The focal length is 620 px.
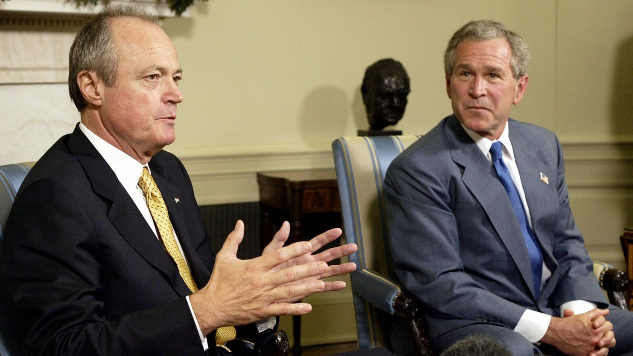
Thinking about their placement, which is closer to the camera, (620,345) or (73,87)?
(73,87)

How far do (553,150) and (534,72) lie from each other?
200 centimetres

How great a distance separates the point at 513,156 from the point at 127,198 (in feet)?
4.47

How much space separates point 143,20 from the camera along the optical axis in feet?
5.16

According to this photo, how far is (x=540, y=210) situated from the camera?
210 cm

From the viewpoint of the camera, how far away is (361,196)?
2.36m

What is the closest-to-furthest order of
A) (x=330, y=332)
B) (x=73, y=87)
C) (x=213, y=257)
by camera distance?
(x=73, y=87) → (x=213, y=257) → (x=330, y=332)

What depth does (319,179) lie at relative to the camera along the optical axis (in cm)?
316

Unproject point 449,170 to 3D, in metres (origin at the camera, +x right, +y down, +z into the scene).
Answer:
(0.44, -0.02, 2.05)

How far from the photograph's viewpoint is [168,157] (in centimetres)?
186

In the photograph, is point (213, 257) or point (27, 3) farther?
point (27, 3)

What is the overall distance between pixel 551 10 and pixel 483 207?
8.59ft

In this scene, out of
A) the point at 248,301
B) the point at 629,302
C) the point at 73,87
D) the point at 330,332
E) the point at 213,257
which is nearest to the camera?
the point at 248,301

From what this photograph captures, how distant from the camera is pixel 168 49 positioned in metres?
1.57

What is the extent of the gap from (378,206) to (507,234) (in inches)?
21.2

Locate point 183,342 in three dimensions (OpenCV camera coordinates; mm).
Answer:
(-280, 346, 1294)

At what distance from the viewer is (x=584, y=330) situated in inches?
71.4

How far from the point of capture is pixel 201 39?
11.8 ft

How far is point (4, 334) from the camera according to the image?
1.39m

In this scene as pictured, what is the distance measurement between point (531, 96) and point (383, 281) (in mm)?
2543

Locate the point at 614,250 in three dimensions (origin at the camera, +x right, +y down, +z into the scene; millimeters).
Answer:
(1994, 485, 4125)

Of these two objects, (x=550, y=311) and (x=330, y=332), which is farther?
(x=330, y=332)

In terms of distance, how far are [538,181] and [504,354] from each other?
1218mm
